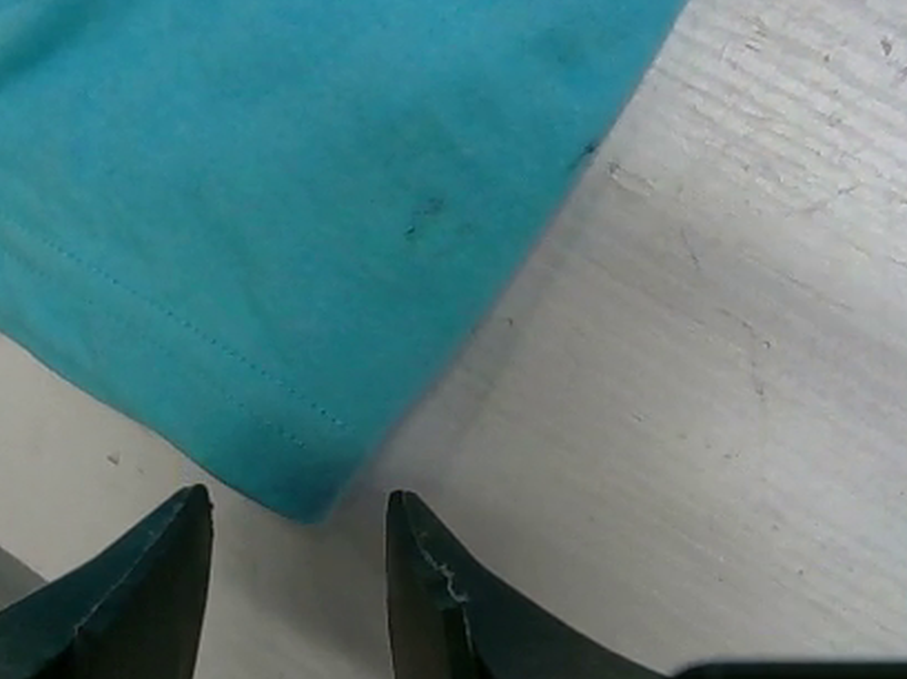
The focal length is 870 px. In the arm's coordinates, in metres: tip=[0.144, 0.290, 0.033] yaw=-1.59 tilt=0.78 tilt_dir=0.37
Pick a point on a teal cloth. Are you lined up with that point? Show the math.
Teal cloth: at (231, 136)
Spot straight below the gripper: (309, 504)
Offset right in the picture ≈ -0.015 m
Offset up in the picture ≈ 0.064 m
Picture right, in the arm's axes = (cos(yaw), sin(yaw)) = (cos(-1.59), sin(-1.59)) = (-0.019, -1.000)
Picture up, in the arm's axes = (-sin(yaw), cos(yaw)) = (1.000, -0.019)
Move = offset right × picture right + offset up × picture up = -0.015 × (-0.019, -1.000) + 0.064 × (1.000, -0.019) = (0.064, 0.014) m
Goal = tip + move = (0.144, 0.290) + (0.064, 0.014) = (0.208, 0.304) m
Length of the move = √(0.064² + 0.014²) = 0.066 m
Lined up (within 0.02 m)? 0.066 ≥ 0.02, so no
